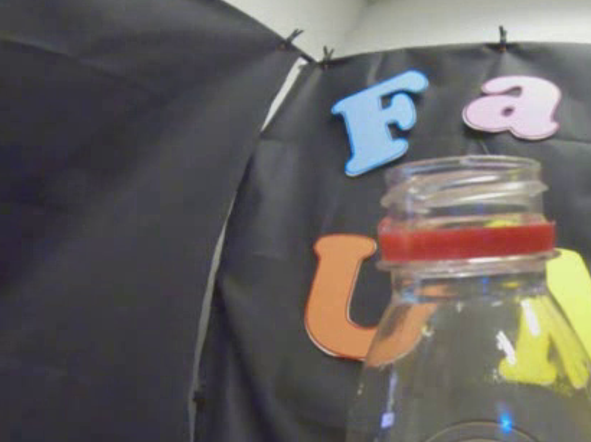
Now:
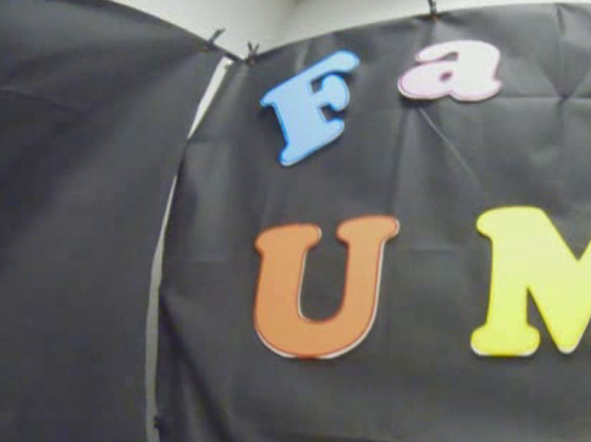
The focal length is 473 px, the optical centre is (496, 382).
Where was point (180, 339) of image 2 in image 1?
[231, 324]
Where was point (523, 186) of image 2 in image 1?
[565, 229]
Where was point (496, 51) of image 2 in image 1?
[557, 91]
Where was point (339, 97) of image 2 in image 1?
[406, 116]
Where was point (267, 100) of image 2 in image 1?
[337, 108]
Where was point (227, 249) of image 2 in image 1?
[285, 247]
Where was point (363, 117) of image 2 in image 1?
[427, 140]
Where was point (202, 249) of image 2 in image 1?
[261, 244]
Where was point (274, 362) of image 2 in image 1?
[318, 358]
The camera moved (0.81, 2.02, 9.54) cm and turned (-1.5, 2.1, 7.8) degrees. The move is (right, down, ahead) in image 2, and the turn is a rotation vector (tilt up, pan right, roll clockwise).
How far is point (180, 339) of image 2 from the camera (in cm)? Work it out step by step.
In image 1: (231, 324)
Lens distortion: too large to triangulate
Depth by eye: about 89.2 cm
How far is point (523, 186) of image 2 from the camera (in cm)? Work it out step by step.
In image 1: (565, 229)
Lens distortion: too large to triangulate
Depth by eye: about 77.6 cm
